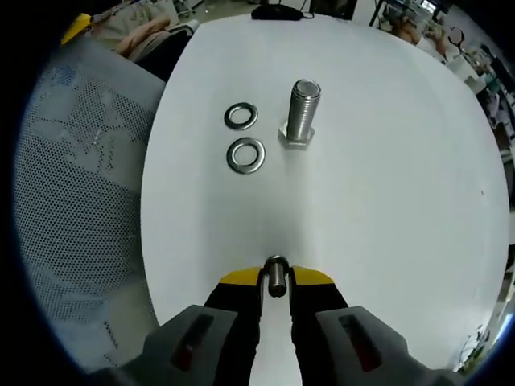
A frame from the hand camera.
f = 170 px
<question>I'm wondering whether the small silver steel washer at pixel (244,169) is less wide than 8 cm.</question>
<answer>yes</answer>
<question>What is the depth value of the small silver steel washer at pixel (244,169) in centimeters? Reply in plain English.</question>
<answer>Looks like 15.4 cm.</answer>
